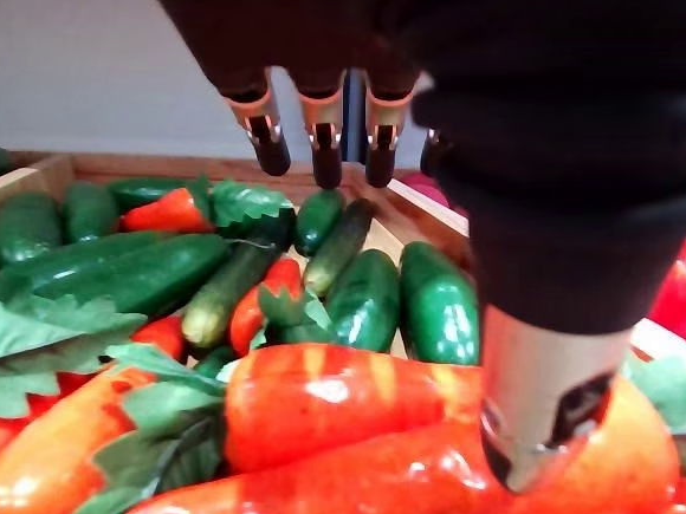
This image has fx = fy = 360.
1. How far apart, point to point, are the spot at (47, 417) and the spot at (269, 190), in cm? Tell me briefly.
~27cm
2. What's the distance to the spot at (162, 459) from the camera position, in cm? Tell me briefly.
It's 11cm away.
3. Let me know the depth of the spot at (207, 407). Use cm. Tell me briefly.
Approximately 12cm.
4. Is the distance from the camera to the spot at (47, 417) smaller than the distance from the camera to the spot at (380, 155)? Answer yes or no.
yes
